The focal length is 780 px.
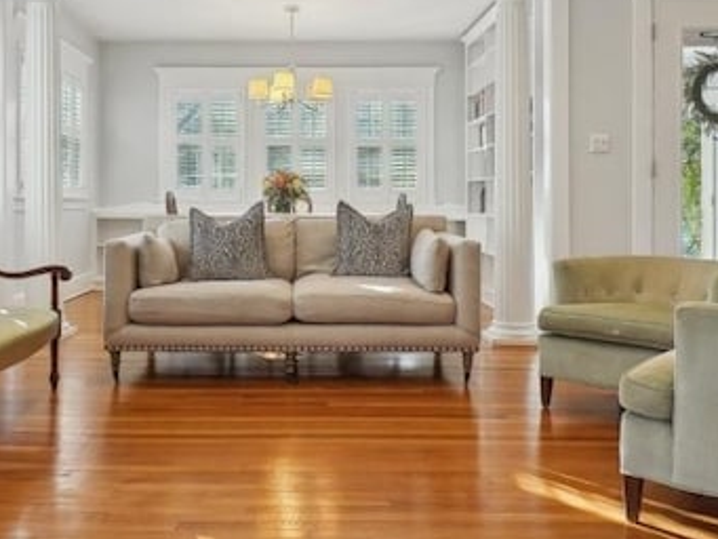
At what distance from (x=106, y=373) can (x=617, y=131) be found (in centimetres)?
347

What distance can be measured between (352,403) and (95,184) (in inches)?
211

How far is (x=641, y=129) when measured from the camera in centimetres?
506

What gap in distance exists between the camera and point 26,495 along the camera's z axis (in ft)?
8.05

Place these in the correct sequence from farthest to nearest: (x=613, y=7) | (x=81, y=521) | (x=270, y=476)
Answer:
1. (x=613, y=7)
2. (x=270, y=476)
3. (x=81, y=521)

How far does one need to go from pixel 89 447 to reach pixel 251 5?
4770 mm

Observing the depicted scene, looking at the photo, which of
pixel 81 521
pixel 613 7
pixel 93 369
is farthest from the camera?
pixel 613 7

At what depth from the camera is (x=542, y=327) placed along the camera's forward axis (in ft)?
11.8

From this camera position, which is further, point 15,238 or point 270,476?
point 15,238

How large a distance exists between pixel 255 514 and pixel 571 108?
3.61m

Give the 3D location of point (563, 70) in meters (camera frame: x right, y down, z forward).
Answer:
(1.29, -1.27, 5.01)

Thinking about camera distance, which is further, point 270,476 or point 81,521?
point 270,476

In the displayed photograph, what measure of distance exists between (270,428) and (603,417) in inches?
57.6

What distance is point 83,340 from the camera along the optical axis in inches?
203

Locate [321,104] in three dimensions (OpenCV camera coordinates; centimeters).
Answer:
(-42, -181, 841)

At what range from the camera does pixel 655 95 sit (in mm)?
5059

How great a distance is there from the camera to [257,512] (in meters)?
2.38

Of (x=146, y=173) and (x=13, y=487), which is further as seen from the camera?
(x=146, y=173)

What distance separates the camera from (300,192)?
5805 mm

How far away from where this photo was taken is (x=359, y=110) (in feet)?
27.5

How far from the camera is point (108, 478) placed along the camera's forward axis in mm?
2632

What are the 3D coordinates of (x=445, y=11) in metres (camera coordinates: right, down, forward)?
(0.77, -2.33, 6.99)

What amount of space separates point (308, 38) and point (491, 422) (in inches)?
225
